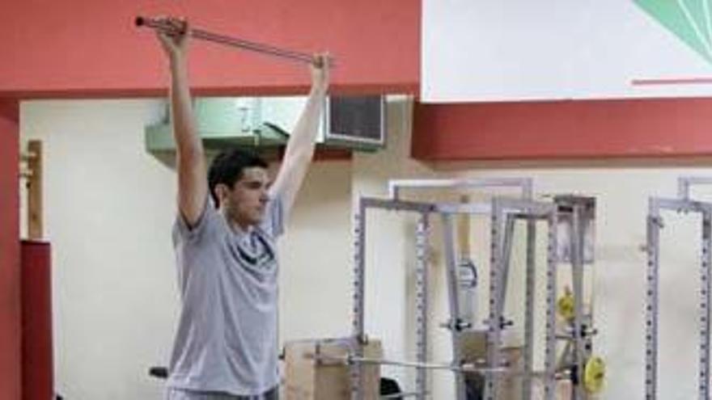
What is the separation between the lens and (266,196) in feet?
13.3

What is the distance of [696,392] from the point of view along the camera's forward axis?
9.76 metres

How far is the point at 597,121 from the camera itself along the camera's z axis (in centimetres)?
950

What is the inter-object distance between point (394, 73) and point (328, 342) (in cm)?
236

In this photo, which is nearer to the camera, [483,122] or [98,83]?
[98,83]

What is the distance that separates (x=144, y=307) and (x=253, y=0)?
431 cm

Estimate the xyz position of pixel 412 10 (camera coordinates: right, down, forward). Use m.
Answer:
(0.18, -0.62, 5.88)

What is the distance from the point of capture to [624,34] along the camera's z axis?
5054 mm

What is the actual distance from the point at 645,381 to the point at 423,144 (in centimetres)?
178

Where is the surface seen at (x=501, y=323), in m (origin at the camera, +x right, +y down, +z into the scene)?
(0.59, 0.51, 7.35)

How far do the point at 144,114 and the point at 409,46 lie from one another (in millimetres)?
4397

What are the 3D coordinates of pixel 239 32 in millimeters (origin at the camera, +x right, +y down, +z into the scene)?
(-393, -567, 6081)

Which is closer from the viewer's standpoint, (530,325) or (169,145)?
(530,325)

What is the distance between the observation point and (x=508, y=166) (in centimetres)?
1033

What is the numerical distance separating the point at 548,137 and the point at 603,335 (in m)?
1.24

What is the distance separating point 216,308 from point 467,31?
6.08ft

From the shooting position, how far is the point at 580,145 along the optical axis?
956cm

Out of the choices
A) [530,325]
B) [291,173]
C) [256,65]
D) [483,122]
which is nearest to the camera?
[291,173]

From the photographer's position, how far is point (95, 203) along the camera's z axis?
945 centimetres

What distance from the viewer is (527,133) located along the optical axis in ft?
31.8

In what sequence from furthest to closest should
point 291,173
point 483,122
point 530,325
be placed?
1. point 483,122
2. point 530,325
3. point 291,173

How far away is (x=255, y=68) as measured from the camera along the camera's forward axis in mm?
6103

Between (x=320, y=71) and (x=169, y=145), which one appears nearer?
(x=320, y=71)
